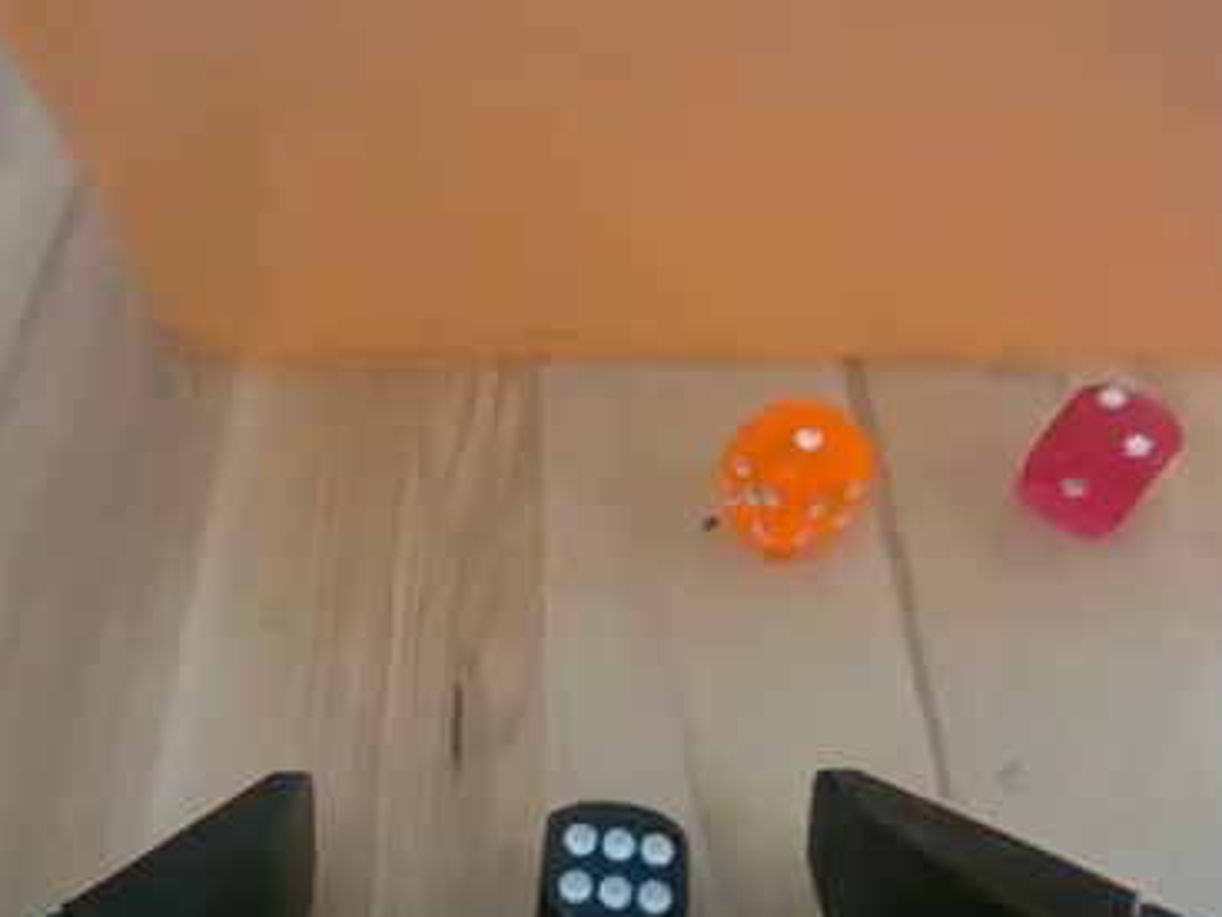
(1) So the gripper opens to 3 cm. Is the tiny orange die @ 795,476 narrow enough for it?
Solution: yep
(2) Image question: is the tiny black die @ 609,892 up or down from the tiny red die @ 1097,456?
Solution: down
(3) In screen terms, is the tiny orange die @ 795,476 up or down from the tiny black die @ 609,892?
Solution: up
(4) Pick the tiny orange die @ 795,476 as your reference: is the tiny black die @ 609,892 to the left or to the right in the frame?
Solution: left
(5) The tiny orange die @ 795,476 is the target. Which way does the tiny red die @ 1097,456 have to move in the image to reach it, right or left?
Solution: left
